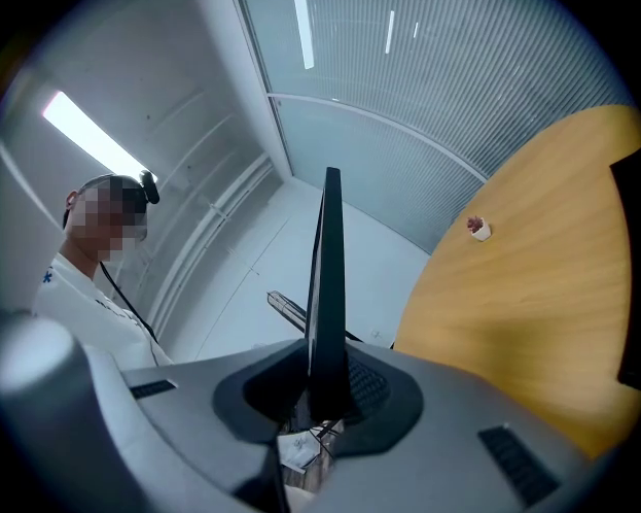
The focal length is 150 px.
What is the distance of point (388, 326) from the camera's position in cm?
165.2

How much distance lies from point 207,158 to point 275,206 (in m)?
1.27

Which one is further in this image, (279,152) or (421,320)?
(279,152)

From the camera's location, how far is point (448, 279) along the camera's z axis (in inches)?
18.77

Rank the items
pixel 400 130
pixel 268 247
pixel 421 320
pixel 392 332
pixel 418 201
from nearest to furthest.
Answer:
pixel 421 320 < pixel 400 130 < pixel 418 201 < pixel 392 332 < pixel 268 247

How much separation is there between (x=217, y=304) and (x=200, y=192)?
5.496 feet

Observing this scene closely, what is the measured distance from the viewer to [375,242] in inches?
72.85

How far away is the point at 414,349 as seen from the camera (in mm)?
418

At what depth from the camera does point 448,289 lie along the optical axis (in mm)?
444

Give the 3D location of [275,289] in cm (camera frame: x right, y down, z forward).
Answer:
(-57.1, 42.2, 188.7)

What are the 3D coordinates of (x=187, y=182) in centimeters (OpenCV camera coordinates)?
(-188.7, -106.8, 169.6)

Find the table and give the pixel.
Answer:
(523, 294)

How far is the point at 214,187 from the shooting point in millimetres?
2009

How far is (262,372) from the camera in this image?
0.06m

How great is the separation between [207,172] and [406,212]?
2.68 meters

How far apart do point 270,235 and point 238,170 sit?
49.78 inches

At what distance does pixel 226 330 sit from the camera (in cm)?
180.0

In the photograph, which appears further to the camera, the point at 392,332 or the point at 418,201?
the point at 392,332
